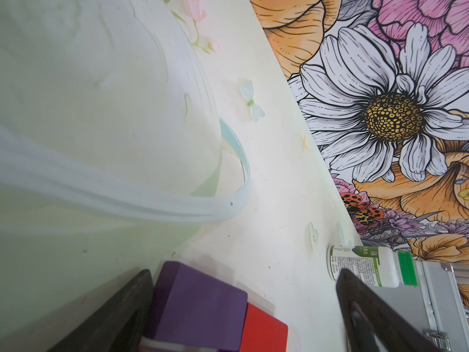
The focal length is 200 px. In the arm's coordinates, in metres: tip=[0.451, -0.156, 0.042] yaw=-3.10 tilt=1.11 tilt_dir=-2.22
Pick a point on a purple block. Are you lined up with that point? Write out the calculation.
Purple block: at (196, 301)
Spot straight below the gripper: (211, 275)
Offset right in the image ~ -0.010 m
Offset up in the image ~ -0.010 m
Image right, in the arm's axes = (cos(yaw), sin(yaw)) = (cos(-3.10), sin(-3.10)) = (-0.999, -0.042)
Image up, in the arm's axes = (-sin(yaw), cos(yaw)) = (0.042, -0.999)
Move = offset right * image right + offset up * image up = -0.010 * (-0.999, -0.042) + (-0.010) * (0.042, -0.999) = (0.010, 0.010) m
Goal = tip + move = (0.451, -0.156) + (0.010, 0.010) = (0.461, -0.146) m
Length of the move = sqrt(0.010**2 + 0.010**2) = 0.014 m
Lined up (within 0.02 m)? 0.014 < 0.02, so yes
